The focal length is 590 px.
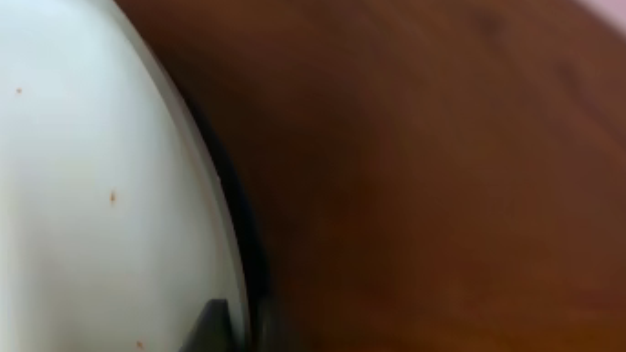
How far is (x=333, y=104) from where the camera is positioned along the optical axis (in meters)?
0.34

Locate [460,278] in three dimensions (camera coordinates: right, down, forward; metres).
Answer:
(0.082, 0.057, 0.356)

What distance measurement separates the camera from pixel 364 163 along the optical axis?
34.4 cm

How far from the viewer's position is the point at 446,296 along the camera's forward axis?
0.35 metres

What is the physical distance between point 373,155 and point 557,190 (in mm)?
142

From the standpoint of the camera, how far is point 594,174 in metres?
0.43

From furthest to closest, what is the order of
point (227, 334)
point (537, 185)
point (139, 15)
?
point (537, 185) → point (139, 15) → point (227, 334)

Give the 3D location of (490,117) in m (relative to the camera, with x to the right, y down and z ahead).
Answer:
(0.113, -0.039, 0.400)

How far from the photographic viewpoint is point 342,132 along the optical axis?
1.122ft

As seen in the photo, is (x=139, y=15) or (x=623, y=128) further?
(x=623, y=128)

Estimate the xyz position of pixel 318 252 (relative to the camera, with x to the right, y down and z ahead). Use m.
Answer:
(0.002, 0.039, 0.316)

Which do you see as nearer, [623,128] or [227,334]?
[227,334]

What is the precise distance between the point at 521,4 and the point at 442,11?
7.7 centimetres

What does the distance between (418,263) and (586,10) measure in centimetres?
27.1

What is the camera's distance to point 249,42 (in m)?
0.33

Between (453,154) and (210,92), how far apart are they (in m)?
0.16

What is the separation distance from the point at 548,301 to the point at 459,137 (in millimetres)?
112

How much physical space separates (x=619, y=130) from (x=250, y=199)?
300 millimetres

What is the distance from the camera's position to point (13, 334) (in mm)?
112

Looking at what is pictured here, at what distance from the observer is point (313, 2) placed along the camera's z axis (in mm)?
355

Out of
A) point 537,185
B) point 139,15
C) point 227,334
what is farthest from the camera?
point 537,185

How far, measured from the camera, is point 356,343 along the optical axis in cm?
31.4

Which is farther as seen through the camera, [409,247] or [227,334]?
[409,247]
